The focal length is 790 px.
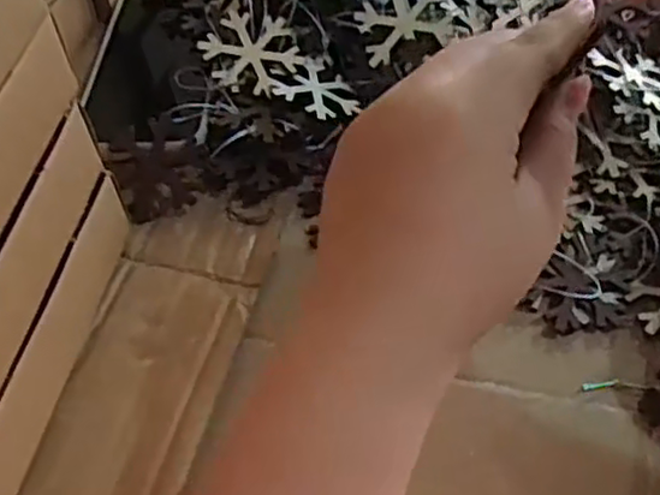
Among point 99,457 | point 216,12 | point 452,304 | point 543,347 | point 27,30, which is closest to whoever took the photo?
point 452,304

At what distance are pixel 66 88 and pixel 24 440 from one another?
0.482 feet

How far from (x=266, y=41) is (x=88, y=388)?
213 mm

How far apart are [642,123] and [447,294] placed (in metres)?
0.249

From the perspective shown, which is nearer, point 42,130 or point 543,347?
point 42,130

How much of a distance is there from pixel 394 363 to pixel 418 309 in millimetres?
18

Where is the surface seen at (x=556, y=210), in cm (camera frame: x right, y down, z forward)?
(7.0, -1.1, 24.4)

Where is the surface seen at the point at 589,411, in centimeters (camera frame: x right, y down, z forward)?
(11.8, 7.5, 35.5)

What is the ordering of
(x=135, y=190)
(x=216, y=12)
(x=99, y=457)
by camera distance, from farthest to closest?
(x=216, y=12) → (x=135, y=190) → (x=99, y=457)

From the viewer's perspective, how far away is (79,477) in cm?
33.4

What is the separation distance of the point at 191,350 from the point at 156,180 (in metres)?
0.104

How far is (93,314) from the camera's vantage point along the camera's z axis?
375mm

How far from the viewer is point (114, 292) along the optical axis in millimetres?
391

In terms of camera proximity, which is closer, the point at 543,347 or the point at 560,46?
the point at 560,46

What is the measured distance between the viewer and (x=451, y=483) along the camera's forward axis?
33.6cm

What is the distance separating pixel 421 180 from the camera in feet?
0.765

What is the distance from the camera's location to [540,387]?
365mm

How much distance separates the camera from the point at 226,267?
408 mm

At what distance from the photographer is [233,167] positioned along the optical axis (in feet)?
1.387

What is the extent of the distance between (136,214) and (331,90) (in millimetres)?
127

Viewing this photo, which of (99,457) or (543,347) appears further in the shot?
(543,347)

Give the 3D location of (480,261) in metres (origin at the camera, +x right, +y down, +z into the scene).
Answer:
(0.045, 0.004, 0.237)

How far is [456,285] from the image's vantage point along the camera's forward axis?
0.239 meters
